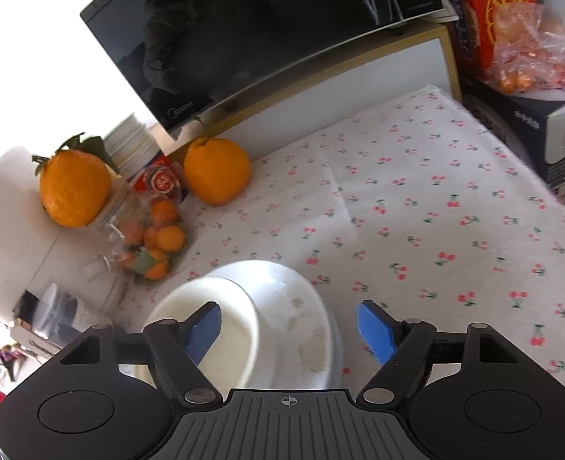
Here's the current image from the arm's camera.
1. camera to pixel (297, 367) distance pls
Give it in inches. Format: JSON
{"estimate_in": 8.1}
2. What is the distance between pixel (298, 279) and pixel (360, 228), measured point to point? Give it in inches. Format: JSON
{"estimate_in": 4.0}
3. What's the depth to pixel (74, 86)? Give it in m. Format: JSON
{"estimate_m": 0.382}
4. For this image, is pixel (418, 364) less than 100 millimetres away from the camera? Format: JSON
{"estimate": true}
